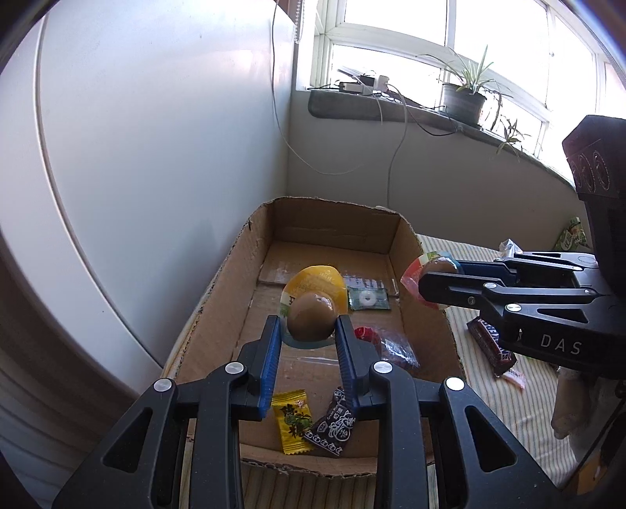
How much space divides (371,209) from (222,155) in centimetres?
19.8

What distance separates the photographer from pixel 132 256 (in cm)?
14.6

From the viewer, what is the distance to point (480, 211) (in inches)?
25.03

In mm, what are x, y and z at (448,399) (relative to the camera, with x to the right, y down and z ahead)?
(44, 44, 57)

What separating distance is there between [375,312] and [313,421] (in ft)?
0.414

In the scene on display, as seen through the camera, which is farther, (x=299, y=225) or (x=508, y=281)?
(x=299, y=225)

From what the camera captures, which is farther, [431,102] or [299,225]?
[431,102]

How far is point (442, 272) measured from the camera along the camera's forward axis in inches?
5.53

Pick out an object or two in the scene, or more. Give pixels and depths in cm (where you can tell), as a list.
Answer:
- yellow wrapper [310,315]: 11.4 cm
- yellow candy [291,426]: 13.4 cm
- white ring [367,298]
- open cardboard box [234,266]: 19.9 cm
- dark chocolate bar [490,345]: 18.9 cm
- dark sachet [333,426]: 13.5 cm

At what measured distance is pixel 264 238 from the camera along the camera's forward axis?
0.279 m

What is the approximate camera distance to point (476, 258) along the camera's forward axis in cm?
32.5

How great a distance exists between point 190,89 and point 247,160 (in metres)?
0.193

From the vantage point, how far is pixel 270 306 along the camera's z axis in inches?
9.11

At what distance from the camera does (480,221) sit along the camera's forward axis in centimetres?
65.9

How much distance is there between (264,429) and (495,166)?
842mm

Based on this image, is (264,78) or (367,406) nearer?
(367,406)

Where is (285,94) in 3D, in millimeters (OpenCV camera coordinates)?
(-55, -398, 476)

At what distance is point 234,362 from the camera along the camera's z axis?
8.1 centimetres
